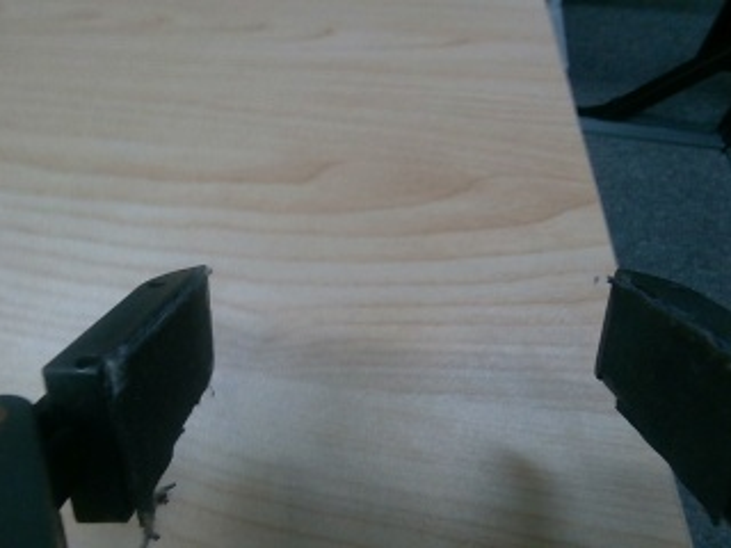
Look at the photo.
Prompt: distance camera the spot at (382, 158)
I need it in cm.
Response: roughly 18.2 cm

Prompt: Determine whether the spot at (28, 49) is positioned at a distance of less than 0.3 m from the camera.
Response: yes

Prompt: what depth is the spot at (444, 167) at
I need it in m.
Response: roughly 0.180 m

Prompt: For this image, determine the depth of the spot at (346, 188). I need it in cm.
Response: roughly 17.1 cm

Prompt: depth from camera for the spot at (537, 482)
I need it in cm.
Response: roughly 11.4 cm

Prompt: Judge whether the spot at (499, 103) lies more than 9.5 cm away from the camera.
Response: yes

